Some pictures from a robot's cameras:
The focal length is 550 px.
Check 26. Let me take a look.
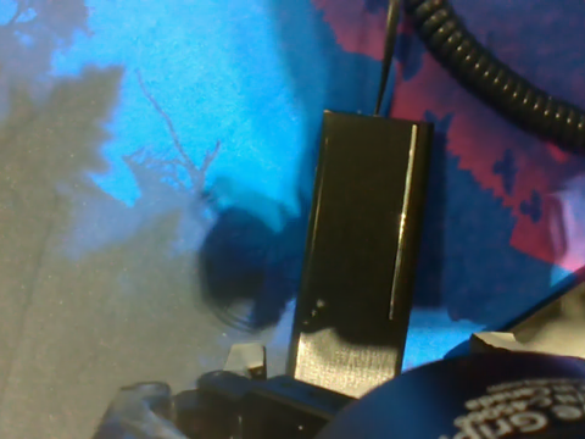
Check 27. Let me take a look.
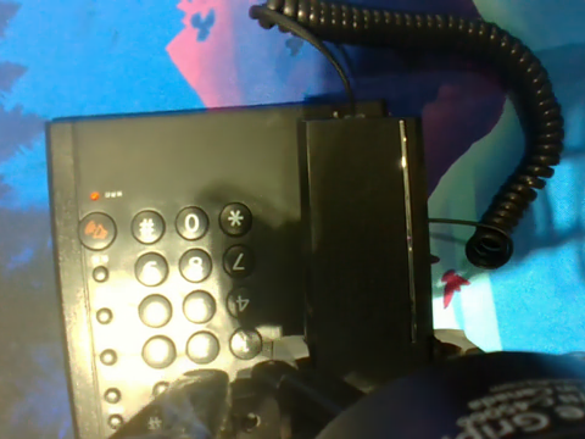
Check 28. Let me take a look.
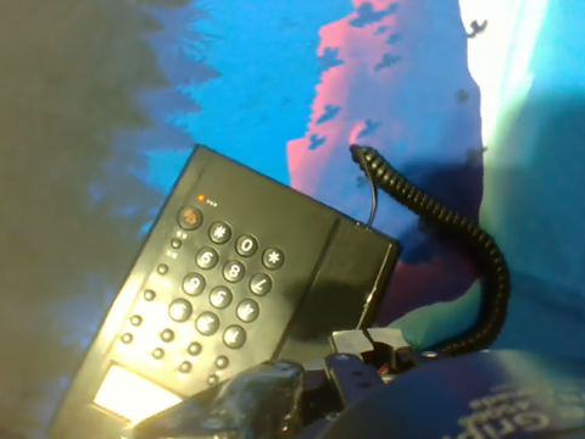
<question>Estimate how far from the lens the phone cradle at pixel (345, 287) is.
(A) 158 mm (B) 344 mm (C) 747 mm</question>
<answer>B</answer>
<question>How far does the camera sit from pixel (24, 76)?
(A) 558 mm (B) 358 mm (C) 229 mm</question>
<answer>B</answer>
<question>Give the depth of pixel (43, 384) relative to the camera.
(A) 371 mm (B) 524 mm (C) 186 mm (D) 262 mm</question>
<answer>A</answer>
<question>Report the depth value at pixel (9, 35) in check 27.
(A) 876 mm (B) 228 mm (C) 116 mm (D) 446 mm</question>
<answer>B</answer>
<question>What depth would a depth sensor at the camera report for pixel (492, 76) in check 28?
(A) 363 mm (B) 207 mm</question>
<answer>A</answer>
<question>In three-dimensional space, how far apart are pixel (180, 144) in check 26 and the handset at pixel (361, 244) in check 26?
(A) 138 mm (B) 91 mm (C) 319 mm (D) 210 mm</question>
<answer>B</answer>
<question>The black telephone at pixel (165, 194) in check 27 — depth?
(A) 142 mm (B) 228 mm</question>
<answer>B</answer>
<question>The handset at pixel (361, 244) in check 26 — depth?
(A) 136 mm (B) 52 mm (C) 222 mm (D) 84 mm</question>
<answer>C</answer>
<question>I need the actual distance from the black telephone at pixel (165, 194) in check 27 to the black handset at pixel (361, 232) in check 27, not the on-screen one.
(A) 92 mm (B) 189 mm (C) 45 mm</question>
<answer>A</answer>
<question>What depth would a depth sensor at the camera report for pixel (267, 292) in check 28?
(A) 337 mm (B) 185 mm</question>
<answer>A</answer>
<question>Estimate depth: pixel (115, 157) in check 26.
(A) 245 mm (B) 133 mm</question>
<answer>A</answer>
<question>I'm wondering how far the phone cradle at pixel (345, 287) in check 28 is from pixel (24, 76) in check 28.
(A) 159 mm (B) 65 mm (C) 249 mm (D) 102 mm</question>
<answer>C</answer>
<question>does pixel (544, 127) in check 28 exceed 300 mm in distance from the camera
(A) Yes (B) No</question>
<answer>A</answer>
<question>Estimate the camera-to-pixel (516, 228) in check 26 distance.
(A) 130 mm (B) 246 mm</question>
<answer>B</answer>
